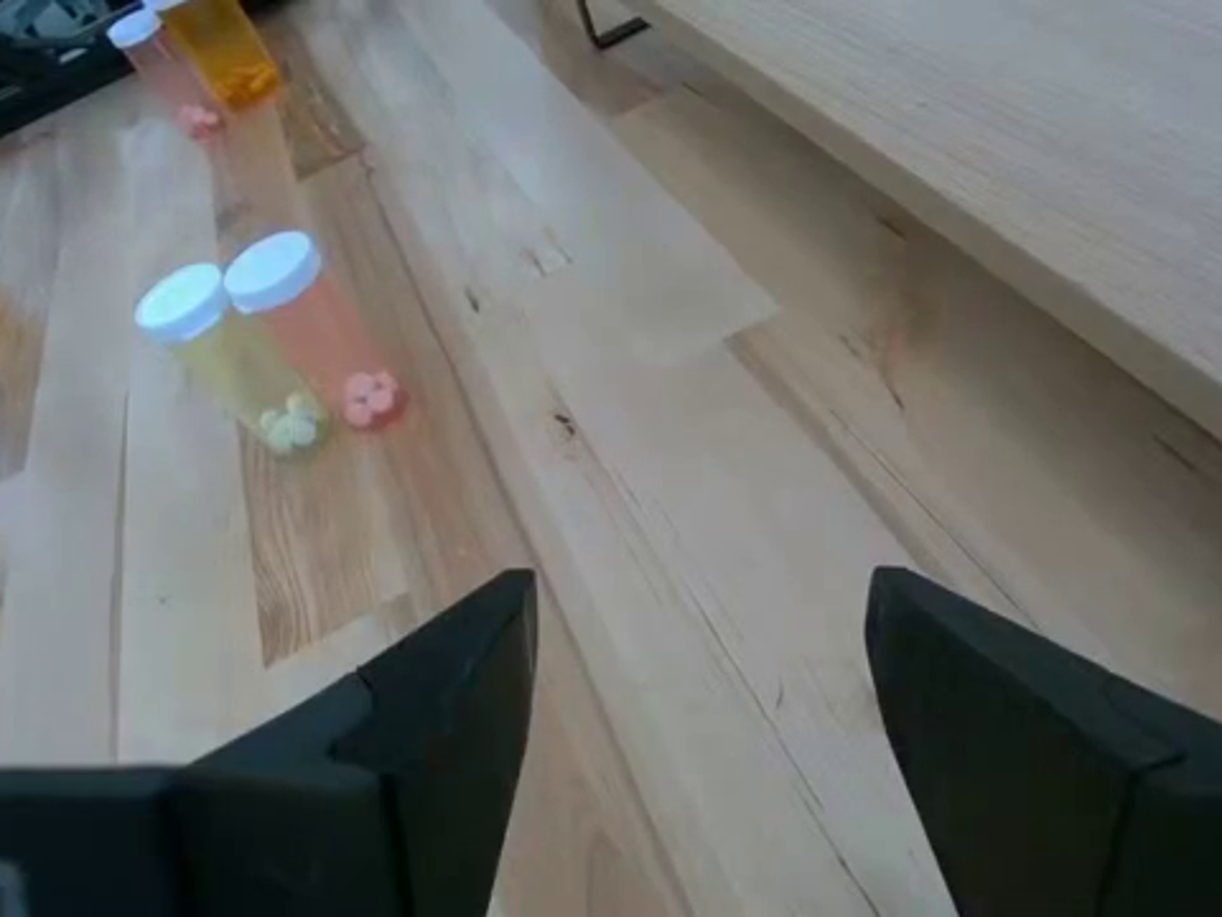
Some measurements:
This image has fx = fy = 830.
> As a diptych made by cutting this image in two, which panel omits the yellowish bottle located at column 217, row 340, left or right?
Right.
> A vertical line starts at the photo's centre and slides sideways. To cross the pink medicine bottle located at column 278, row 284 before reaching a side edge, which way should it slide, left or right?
Left.
